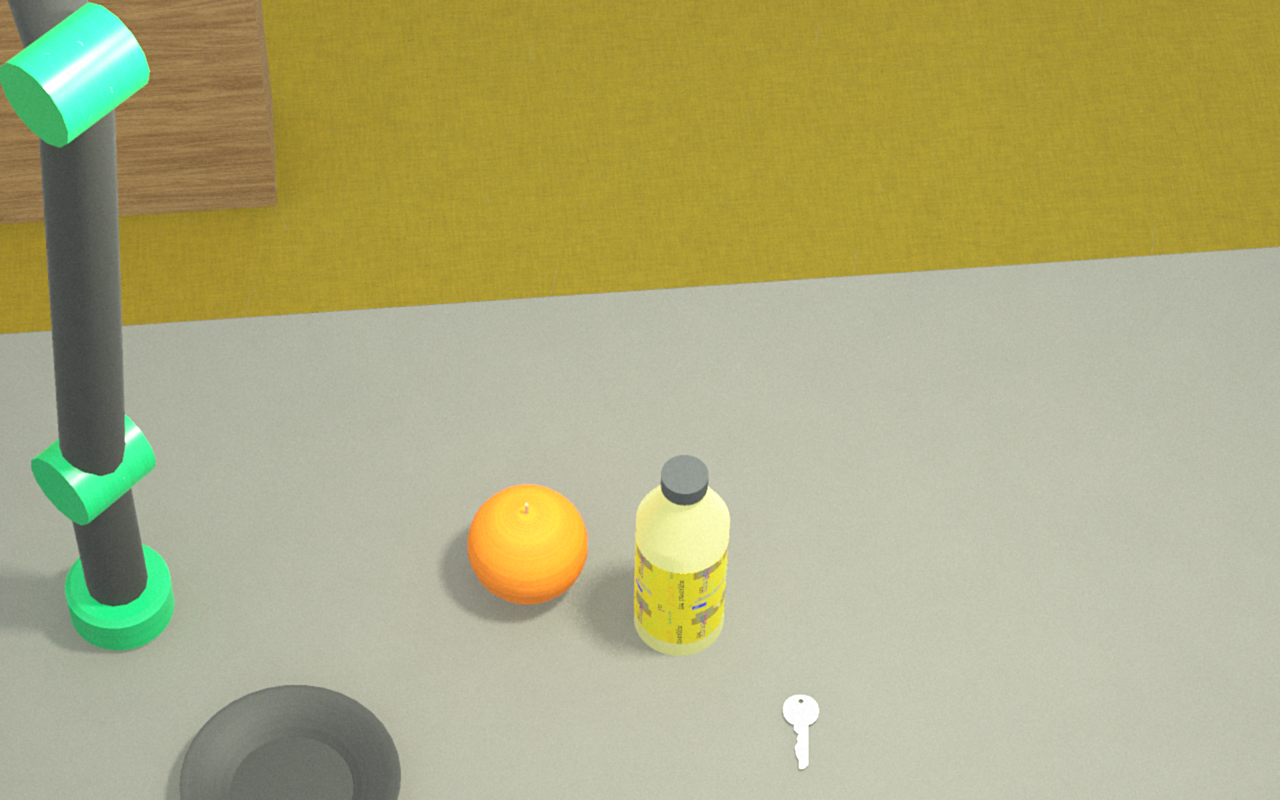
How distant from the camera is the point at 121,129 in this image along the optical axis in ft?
11.446

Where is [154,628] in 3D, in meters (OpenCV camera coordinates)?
(-0.320, 0.151, 2.230)

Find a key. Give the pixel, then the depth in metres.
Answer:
(801, 723), 2.207 metres

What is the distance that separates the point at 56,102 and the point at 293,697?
58.2 centimetres

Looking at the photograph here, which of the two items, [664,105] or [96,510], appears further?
[664,105]

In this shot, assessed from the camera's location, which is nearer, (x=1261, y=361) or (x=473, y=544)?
(x=473, y=544)

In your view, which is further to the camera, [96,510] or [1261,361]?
[1261,361]

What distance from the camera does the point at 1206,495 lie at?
7.622ft

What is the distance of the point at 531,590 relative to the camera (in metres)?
2.220

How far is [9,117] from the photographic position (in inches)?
136.12

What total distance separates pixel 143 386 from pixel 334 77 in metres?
1.403

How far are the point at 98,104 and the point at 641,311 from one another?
2.354ft

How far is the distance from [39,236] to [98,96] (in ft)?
6.122

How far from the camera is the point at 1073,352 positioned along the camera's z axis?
7.856 ft

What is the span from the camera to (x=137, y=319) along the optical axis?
3.523 m

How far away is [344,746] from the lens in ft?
7.180

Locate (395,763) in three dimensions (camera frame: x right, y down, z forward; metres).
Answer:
(-0.157, 0.233, 2.170)

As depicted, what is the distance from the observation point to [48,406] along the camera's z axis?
235.5cm
